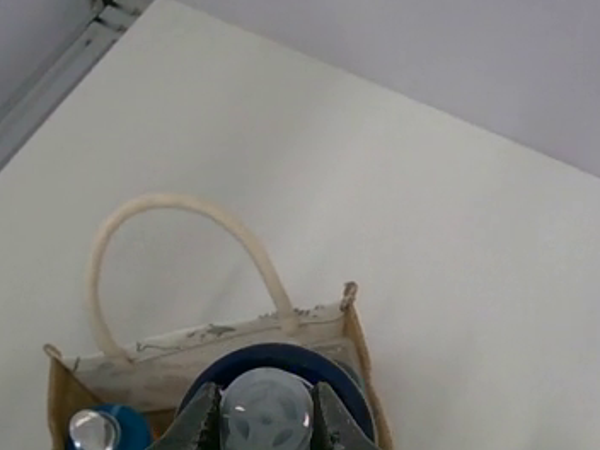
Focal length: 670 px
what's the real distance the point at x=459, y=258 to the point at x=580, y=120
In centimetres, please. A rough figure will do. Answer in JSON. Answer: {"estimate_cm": 17}
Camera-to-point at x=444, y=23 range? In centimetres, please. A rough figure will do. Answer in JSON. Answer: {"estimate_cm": 64}
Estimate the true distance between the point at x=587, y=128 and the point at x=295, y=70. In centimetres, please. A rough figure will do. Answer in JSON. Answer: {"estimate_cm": 31}
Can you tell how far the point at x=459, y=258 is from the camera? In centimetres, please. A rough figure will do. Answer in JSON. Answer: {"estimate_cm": 64}
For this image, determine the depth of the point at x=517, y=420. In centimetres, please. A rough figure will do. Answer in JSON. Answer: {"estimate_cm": 55}
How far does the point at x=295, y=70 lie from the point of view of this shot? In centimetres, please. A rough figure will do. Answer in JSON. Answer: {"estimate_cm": 76}
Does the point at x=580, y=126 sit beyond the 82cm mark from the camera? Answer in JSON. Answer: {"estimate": false}
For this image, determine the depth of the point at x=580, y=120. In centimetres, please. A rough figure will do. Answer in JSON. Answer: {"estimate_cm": 63}
